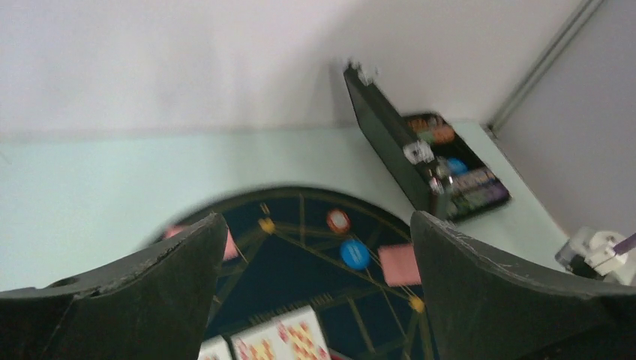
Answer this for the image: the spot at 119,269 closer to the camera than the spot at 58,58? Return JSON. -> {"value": true}
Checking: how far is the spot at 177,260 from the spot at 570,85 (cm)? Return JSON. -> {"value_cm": 92.4}
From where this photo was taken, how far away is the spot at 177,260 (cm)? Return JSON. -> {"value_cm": 10.0}
